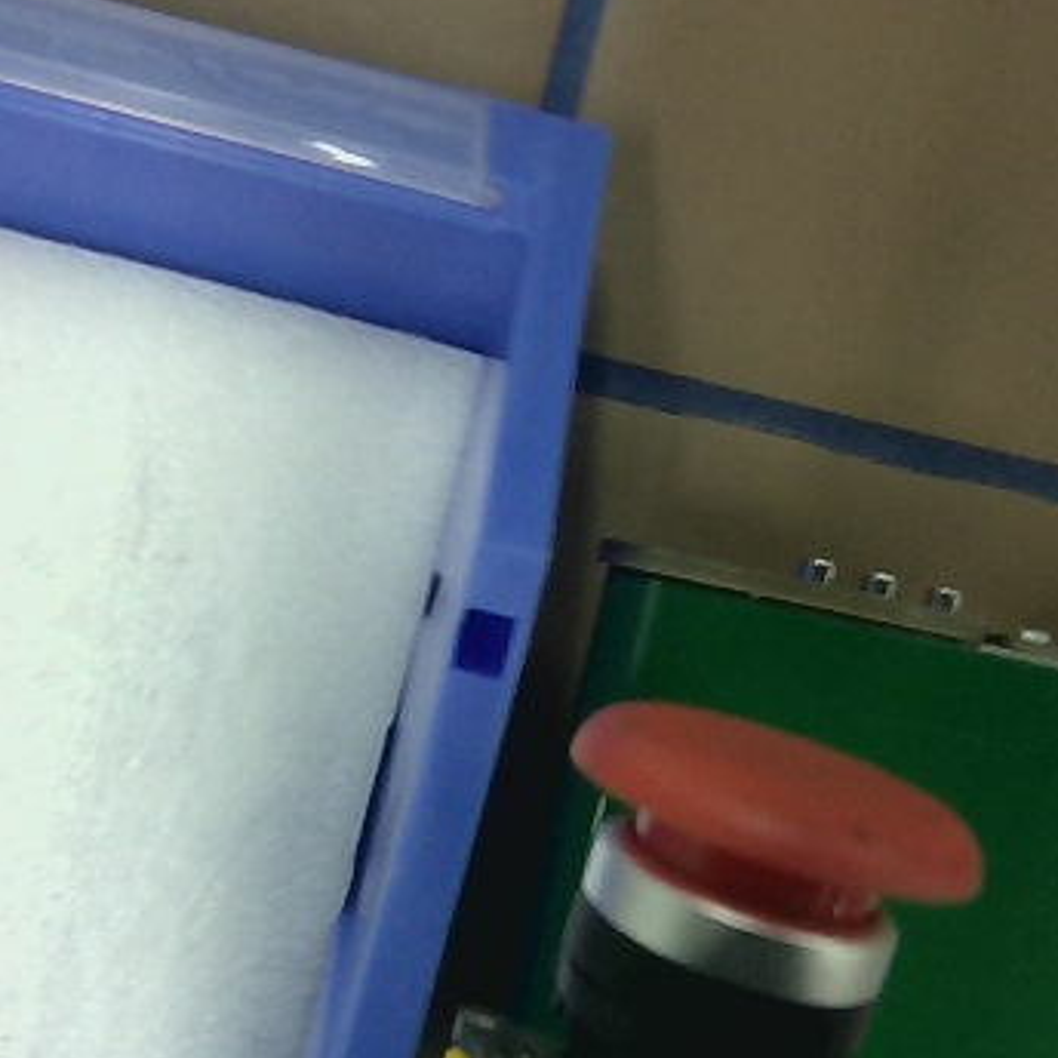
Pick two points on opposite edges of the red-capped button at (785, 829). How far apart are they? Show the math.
Real span ≈ 4.4 cm
Edges: (573, 747), (963, 899)
Span in pixels = sqrt((963 - 573)^2 + (899 - 747)^2) = 419 px
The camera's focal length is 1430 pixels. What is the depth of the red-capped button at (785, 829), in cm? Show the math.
Depth = focal length * real span / span in pixels = 1430 * 4.4 / 419 = 15.0 cm
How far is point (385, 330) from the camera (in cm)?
32.8
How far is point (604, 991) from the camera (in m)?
0.143
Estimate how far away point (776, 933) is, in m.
0.137
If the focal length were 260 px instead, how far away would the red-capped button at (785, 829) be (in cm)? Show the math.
Depth = focal length * real span / span in pixels = 260 * 4.4 / 419 = 2.7 cm
